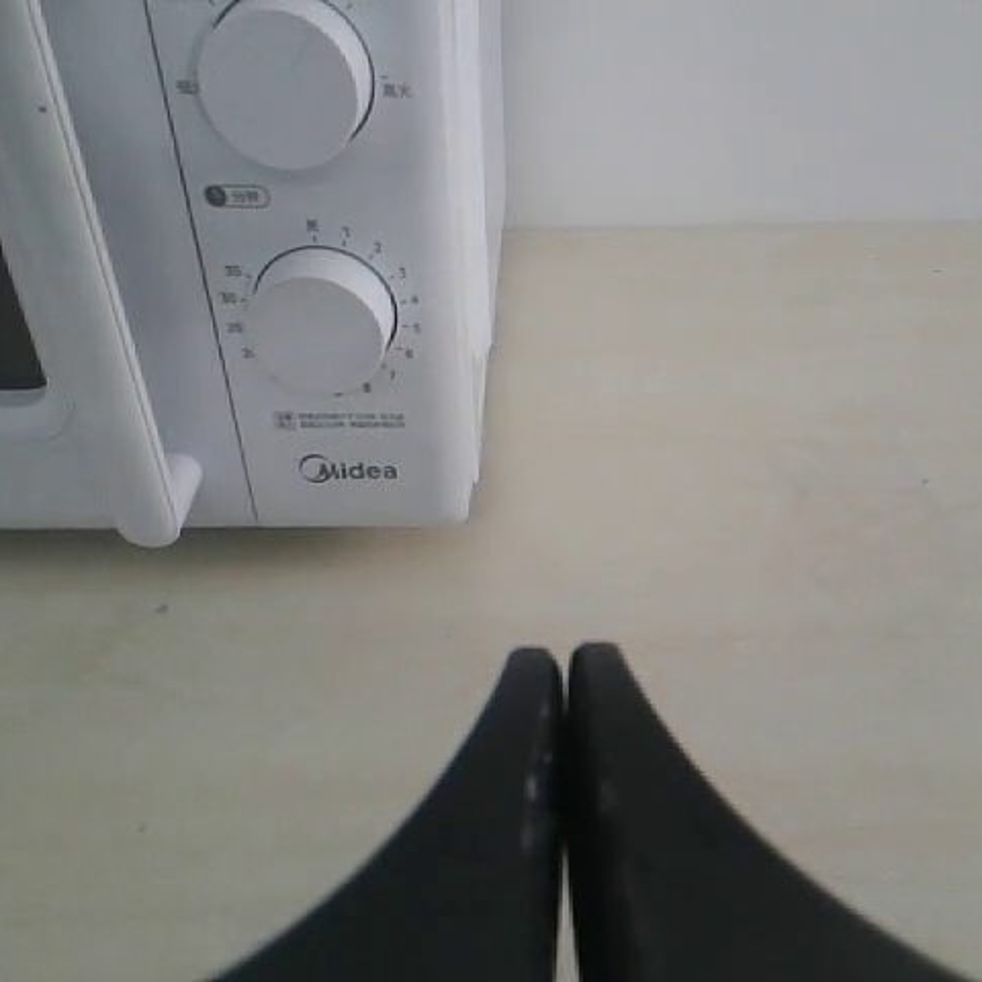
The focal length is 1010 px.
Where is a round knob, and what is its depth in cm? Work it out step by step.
Pixel: (285, 70)
Edges: (199, 85), (371, 85)
Span in pixels = 371 - 199 = 172 px
Real span ~ 4.6 cm
Distance = focal length * real span / span in pixels = 1010 * 4.6 / 172 = 27.0 cm
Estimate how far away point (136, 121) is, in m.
0.295
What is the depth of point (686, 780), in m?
0.087
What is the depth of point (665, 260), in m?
0.643
